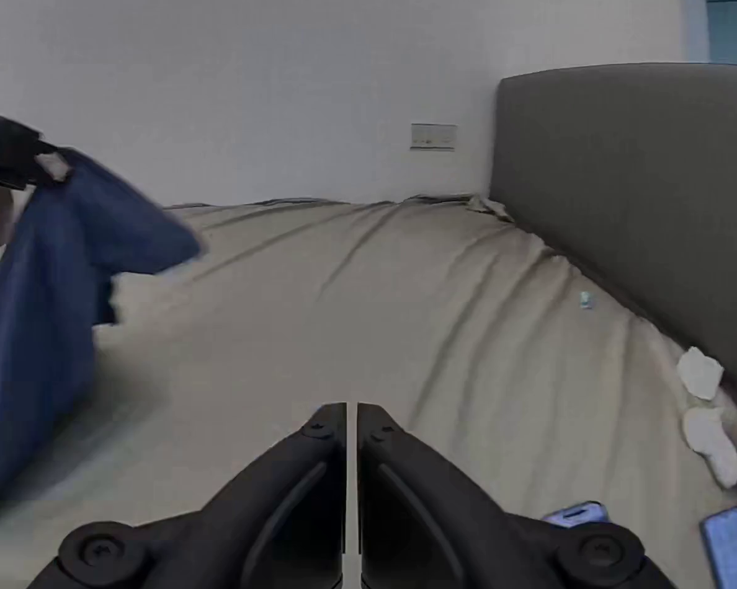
Q: How far is the spot at pixel (629, 247) from me, looking through this camera?
(a) 104 cm
(b) 61 cm
A: b
Q: How far does the spot at pixel (509, 279) lie from the point of view of this shot?
(a) 73 cm
(b) 153 cm
A: a
Q: Looking at this photo, is the spot at pixel (416, 308) or the spot at pixel (389, 374) farther from where the picture was taken?
(a) the spot at pixel (389, 374)
(b) the spot at pixel (416, 308)
A: b
Q: Can you tell if the spot at pixel (401, 100) is closer to the camera than the spot at pixel (126, 393)?
(a) Yes
(b) No
A: b
